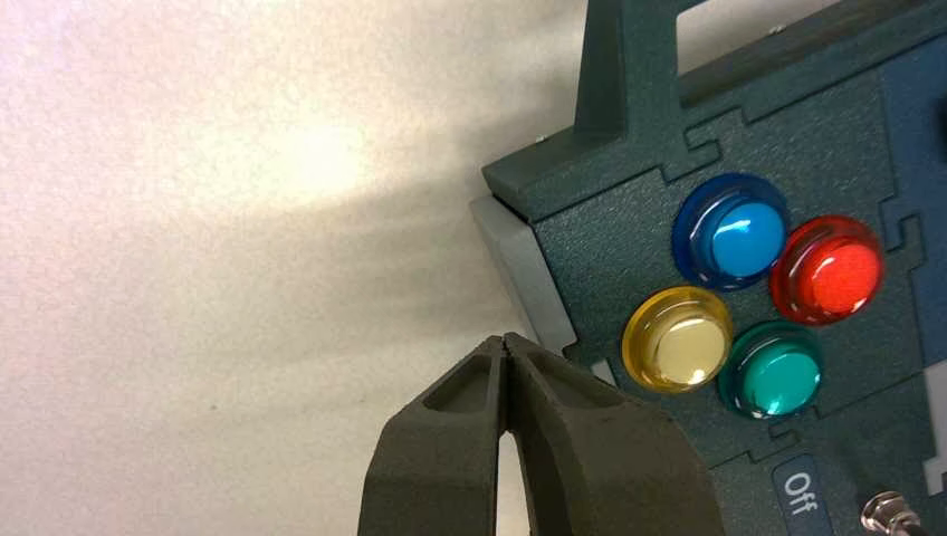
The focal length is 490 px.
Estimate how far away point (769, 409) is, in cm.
14.3
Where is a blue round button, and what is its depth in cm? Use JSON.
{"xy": [732, 223], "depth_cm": 12.5}
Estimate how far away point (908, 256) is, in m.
0.14
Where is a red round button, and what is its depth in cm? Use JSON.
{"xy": [826, 270], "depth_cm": 13.1}
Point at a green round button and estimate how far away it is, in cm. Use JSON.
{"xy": [771, 376], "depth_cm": 14.0}
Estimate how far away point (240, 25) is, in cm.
18.0
